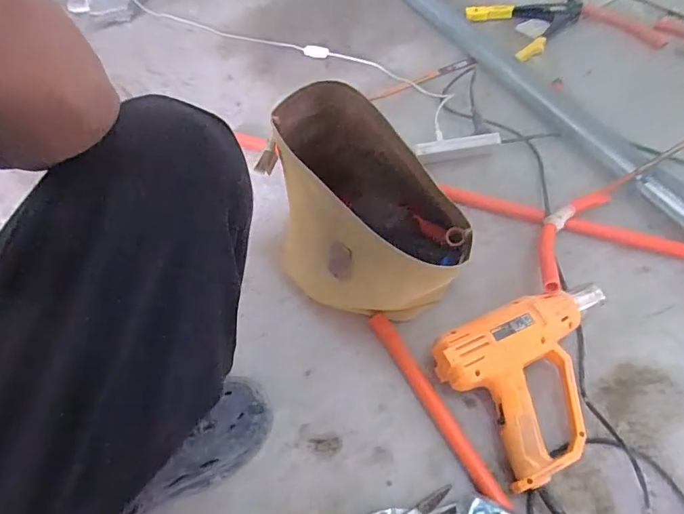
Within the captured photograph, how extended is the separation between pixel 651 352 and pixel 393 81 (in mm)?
710

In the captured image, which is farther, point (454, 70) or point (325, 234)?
point (454, 70)

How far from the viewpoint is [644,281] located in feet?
2.251

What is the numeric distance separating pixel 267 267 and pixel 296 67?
566 mm

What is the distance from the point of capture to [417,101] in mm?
1001

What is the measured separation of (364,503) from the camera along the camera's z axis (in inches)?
20.39

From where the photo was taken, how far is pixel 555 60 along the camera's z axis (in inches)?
40.64

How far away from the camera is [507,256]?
0.721 metres

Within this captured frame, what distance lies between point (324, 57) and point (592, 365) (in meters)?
0.847

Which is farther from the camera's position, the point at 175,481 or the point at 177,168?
the point at 175,481

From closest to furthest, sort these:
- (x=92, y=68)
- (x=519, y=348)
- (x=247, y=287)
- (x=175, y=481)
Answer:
(x=92, y=68) < (x=175, y=481) < (x=519, y=348) < (x=247, y=287)

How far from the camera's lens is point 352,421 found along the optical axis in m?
0.581

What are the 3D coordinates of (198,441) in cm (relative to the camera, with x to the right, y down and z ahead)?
(-15.8, 20.3, 51.8)

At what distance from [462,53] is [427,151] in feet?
1.326

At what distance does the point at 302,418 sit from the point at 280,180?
1.435 feet

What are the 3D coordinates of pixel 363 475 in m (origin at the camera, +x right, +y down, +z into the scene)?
(0.024, 0.251, 0.541)

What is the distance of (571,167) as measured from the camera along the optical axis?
2.716 feet

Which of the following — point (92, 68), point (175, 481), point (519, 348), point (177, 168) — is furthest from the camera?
point (519, 348)

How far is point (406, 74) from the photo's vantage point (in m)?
1.076

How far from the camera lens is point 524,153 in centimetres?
83.7

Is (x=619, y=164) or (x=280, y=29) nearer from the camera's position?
(x=619, y=164)

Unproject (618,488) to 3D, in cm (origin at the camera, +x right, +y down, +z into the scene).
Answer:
(31.0, 25.9, 52.8)

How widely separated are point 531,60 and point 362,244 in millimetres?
795
